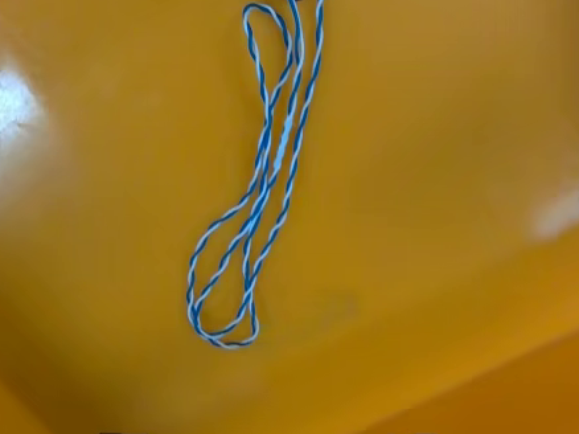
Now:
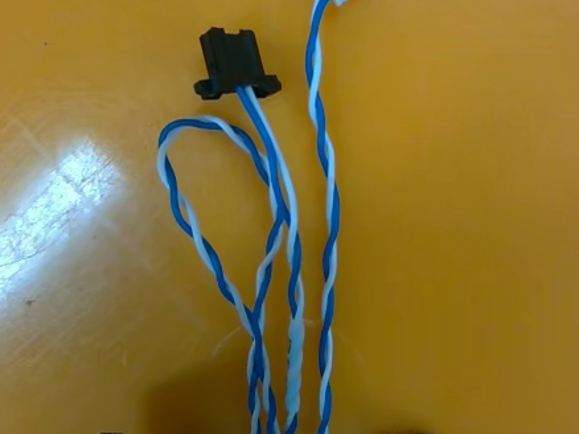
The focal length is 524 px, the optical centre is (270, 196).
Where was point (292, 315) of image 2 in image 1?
[288, 114]
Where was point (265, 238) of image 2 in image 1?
[279, 73]
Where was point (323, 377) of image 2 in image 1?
[294, 154]
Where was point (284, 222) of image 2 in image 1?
[294, 64]
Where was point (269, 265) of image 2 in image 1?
[280, 87]
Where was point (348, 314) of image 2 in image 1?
[313, 121]
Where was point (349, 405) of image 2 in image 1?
[304, 172]
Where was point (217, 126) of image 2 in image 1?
[270, 12]
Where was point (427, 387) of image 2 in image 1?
[344, 166]
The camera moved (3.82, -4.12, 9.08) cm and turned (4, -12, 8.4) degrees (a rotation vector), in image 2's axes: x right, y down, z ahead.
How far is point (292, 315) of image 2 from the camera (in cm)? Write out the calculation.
Match in image 1: (288, 114)
Lens distortion: small
With the camera's turn undone = (288, 114) rotated by (-4, 12, -8.4) degrees = (389, 139)
Parallax in y = 139 - 315 = -176 px
Pixels from centre = 139 - 196 = -57 px
Depth = (focal length * move down - pixels from centre * move ahead) / parallax = (524 * (-4.12) - (-57) * 9.08) / (-176) = (-2158.88 - (-517.56)) / (-176) = -1641.32 / (-176) = 9.3 cm
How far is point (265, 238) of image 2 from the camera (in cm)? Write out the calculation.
Match in image 1: (279, 73)
Lens distortion: small
With the camera's turn undone = (279, 73) rotated by (-4, 12, -8.4) degrees = (374, 101)
Parallax in y = 101 - 238 = -137 px
Pixels from centre = 101 - 196 = -95 px
Depth = (focal length * move down - pixels from centre * move ahead) / parallax = (524 * (-4.12) - (-95) * 9.08) / (-137) = (-2158.88 - (-862.6)) / (-137) = -1296.28 / (-137) = 9.5 cm
